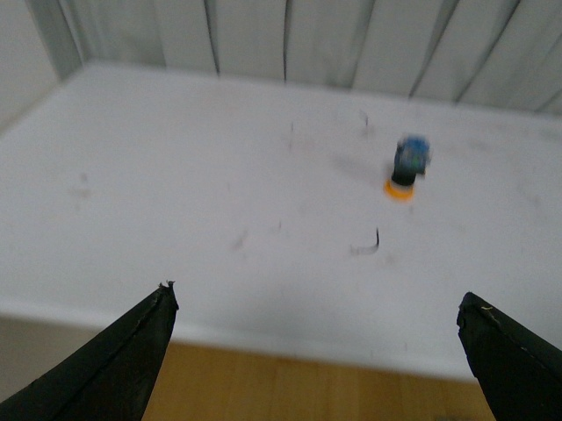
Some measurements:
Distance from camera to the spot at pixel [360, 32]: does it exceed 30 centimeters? Yes
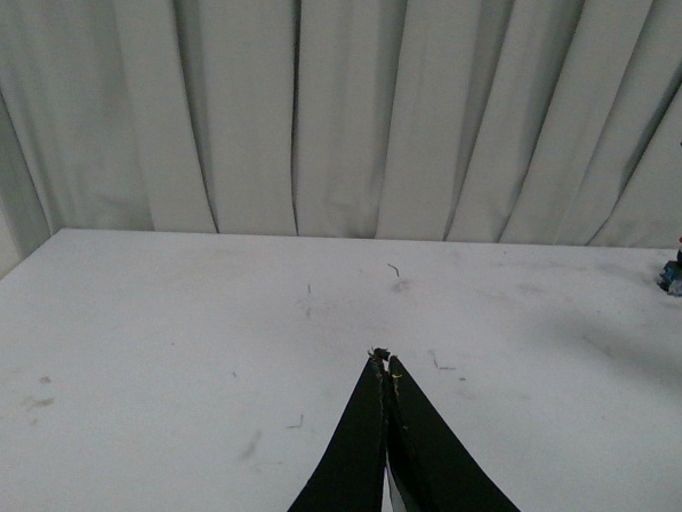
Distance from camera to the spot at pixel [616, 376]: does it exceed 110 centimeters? No
